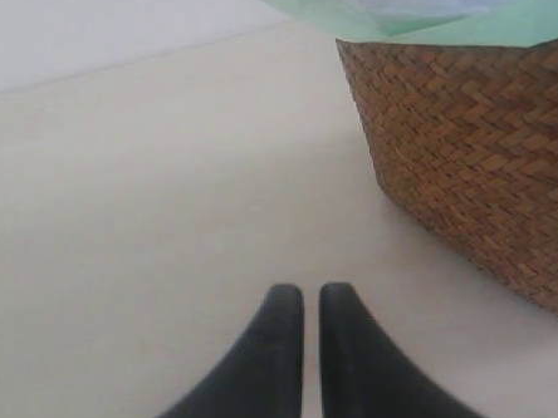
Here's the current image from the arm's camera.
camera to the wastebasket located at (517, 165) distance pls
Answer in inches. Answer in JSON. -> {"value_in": 9.8}
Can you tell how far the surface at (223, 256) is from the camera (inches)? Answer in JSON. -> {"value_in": 15.8}
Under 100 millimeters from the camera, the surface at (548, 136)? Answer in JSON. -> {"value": false}
